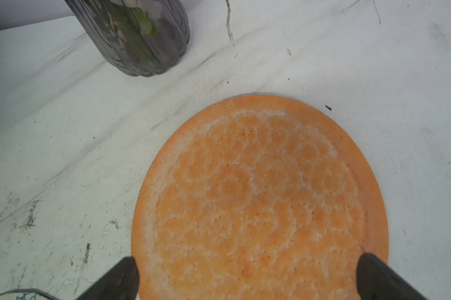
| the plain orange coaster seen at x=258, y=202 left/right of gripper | right |
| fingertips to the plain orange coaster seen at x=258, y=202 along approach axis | 0.096 m |
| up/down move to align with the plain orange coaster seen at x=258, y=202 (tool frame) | 0.050 m down |
